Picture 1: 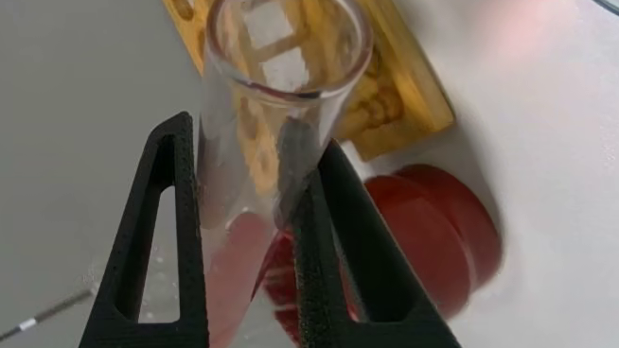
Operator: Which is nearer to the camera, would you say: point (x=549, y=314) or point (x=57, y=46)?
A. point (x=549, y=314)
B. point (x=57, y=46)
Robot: A.
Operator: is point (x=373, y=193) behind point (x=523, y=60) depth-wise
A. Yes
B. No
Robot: A.
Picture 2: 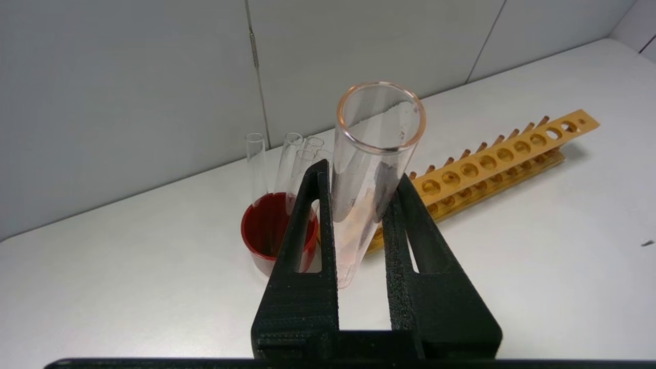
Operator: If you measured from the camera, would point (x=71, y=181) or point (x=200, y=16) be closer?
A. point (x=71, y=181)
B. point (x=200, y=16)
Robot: B.
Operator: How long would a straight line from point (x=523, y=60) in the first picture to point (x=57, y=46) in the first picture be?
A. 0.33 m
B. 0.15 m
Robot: A.
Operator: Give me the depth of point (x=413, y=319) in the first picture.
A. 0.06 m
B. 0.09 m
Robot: B.
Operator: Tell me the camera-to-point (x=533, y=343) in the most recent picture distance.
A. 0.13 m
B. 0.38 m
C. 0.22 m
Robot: B.
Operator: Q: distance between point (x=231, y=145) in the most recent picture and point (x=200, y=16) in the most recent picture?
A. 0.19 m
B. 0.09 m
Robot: A.
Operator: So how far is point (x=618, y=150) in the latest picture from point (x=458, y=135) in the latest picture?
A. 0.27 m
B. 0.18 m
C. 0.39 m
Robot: A.
